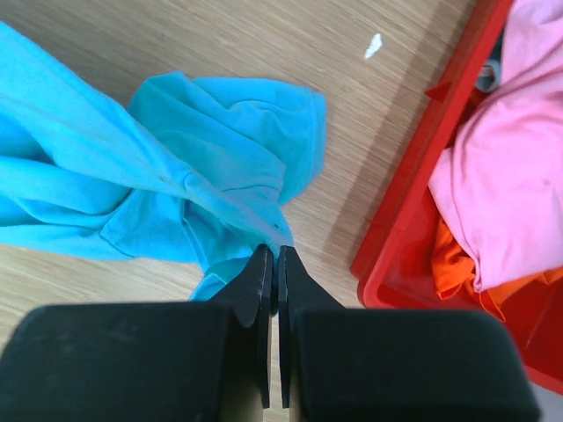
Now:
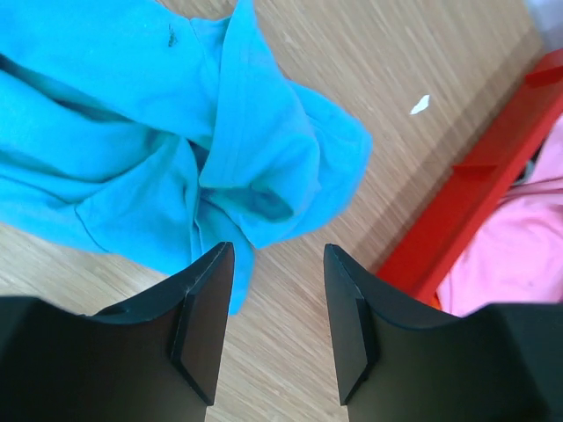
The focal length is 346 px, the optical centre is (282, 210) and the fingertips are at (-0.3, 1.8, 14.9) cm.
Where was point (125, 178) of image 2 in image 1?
[127, 203]
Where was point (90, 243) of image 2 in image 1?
[118, 254]
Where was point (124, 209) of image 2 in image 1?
[135, 225]
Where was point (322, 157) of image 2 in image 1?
[279, 133]
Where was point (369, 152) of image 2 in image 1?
[324, 112]
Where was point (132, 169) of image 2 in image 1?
[130, 194]
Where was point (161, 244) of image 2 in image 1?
[170, 241]
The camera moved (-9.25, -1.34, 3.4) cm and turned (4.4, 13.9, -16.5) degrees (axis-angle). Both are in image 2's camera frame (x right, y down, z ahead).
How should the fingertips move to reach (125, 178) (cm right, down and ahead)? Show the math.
In image 1: (127, 203)
Lens distortion: small
With the camera's turn undone = (127, 203) rotated by (-4.4, -13.9, 16.5) degrees = (20, 167)
Shift in x = 20 - 125 = -105 px
Pixels from centre = 20 - 282 = -262 px
Depth = (focal length * move right - pixels from centre * move ahead) / shift = (346 * (-9.25) - (-262) * 3.4) / (-105) = (-3200.5 - (-890.8)) / (-105) = -2309.7 / (-105) = 22.0 cm
Right of the camera = (x - centre x) * depth / focal length = (125 - 282) * 22.0 / 346 = -10.0 cm
Down from the camera = (y - centre y) * depth / focal length = (178 - 210) * 22.0 / 346 = -2.0 cm
Offset = (right, down, depth) - fingertips = (-10.0, -2.0, 22.0) - (-0.3, 1.8, 14.9) = (-9.7, -3.8, 7.1) cm
If I closed now, would that point be between the fingertips? no
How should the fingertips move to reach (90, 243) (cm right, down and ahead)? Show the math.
In image 1: (118, 254)
Lens distortion: small
With the camera's turn undone = (118, 254) rotated by (-4.4, -13.9, 16.5) degrees = (-13, 220)
Shift in x = -13 - 90 = -103 px
Pixels from centre = -13 - 282 = -295 px
Depth = (focal length * move right - pixels from centre * move ahead) / shift = (346 * (-9.25) - (-295) * 3.4) / (-103) = (-3200.5 - (-1003)) / (-103) = -2197.5 / (-103) = 21.3 cm
Right of the camera: about -12.0 cm
Down from the camera: about 2.0 cm
Offset = (right, down, depth) - fingertips = (-12.0, 2.0, 21.3) - (-0.3, 1.8, 14.9) = (-11.7, 0.2, 6.4) cm
If I closed now, would that point be between the fingertips? no
